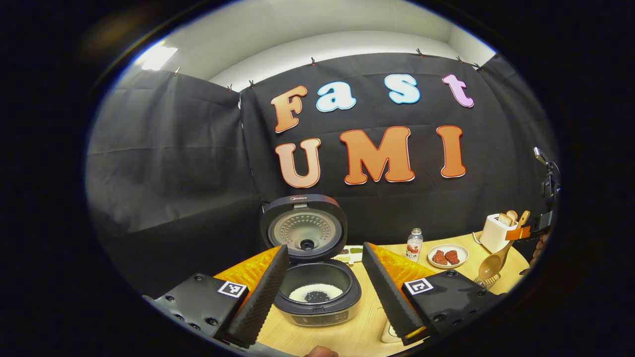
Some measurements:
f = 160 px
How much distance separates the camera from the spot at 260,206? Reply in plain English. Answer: 1.106 m or so.
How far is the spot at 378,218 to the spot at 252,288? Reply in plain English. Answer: They're about 0.825 m apart.
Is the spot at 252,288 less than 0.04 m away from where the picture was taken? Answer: no
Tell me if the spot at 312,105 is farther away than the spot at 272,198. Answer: no
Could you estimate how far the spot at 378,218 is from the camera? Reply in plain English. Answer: 0.790 m, roughly.
